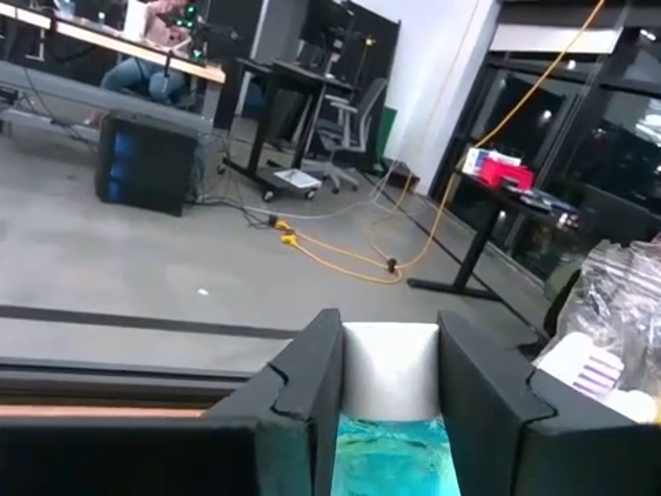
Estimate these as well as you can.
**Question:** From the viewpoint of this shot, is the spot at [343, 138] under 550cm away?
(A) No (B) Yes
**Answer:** (B) Yes

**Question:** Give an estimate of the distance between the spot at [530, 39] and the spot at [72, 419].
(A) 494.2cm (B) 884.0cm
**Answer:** (A) 494.2cm

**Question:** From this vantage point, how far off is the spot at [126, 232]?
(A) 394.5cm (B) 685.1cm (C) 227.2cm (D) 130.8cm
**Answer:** (C) 227.2cm

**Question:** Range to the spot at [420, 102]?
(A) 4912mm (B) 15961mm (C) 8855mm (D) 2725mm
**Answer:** (A) 4912mm

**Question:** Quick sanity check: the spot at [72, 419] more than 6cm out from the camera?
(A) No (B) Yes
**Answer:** (A) No

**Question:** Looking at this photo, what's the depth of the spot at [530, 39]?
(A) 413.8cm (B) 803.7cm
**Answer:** (A) 413.8cm

